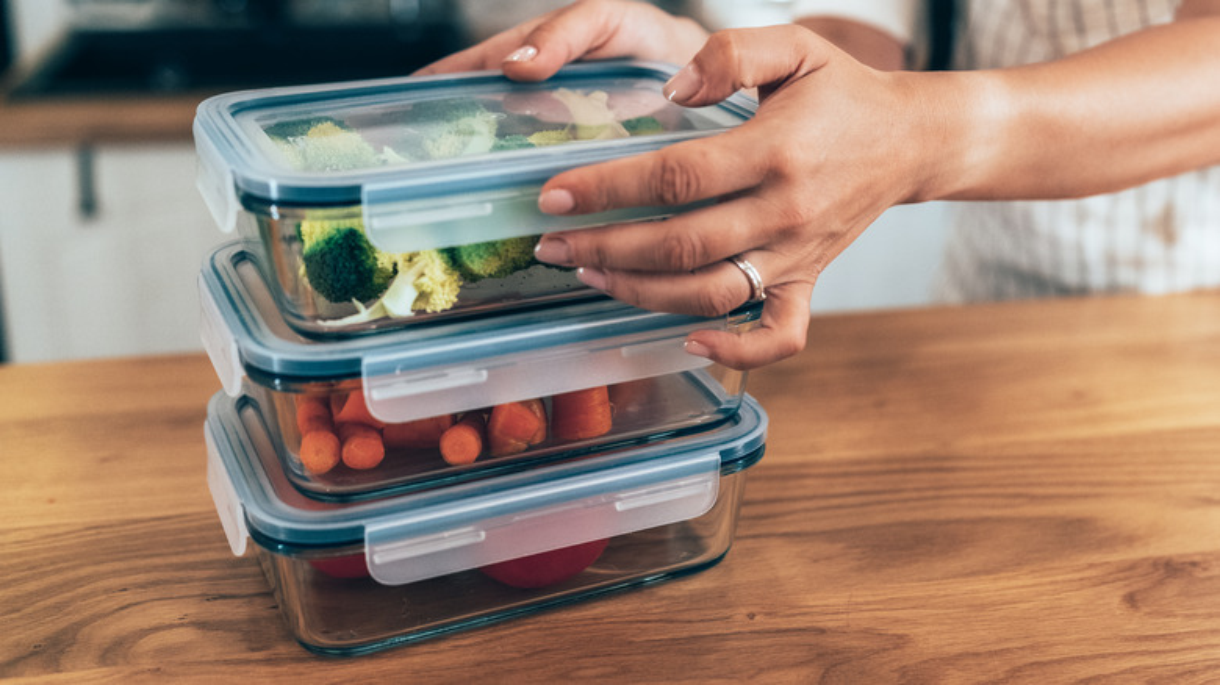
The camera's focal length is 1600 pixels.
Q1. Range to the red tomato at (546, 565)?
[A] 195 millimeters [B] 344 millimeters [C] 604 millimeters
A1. C

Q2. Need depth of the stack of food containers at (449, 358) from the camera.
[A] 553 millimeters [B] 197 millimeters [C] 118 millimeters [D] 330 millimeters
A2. A

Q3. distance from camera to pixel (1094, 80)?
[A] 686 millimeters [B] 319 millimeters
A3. A

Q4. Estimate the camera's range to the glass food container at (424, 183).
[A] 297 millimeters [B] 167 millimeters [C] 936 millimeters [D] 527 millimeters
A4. D

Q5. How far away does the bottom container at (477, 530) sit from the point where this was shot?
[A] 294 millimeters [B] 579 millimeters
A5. B

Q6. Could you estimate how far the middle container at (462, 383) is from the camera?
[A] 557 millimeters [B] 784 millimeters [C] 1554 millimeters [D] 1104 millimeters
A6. A

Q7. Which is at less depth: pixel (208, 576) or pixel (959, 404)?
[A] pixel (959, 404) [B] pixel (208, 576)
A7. B

